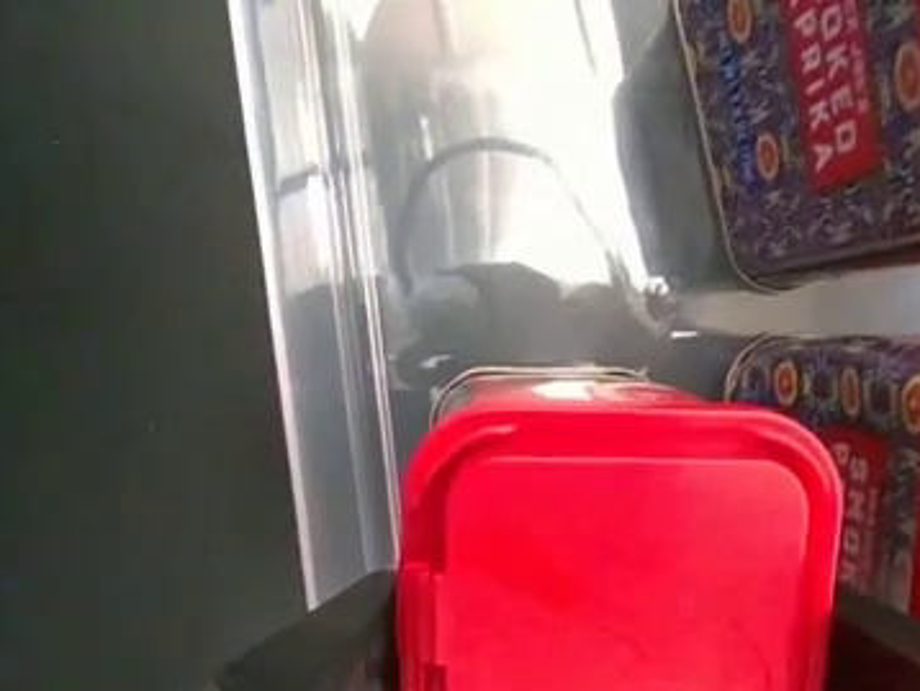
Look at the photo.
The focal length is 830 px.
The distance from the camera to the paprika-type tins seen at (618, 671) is 86 mm.
